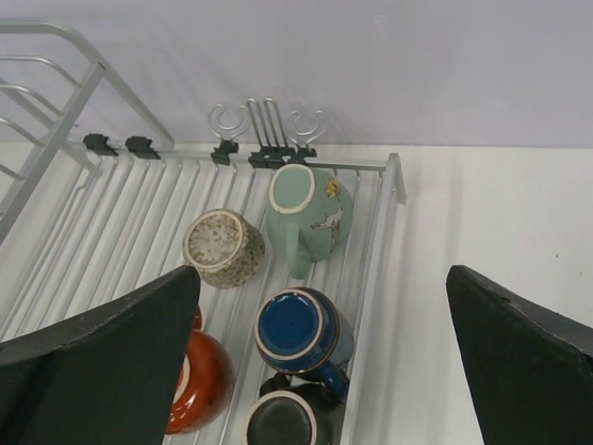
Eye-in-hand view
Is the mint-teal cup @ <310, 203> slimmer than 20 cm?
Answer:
yes
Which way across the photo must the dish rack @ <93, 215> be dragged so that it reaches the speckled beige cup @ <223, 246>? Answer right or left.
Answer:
right
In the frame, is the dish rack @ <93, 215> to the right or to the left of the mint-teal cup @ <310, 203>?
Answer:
left
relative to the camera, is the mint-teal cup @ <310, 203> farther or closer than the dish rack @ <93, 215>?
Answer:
closer
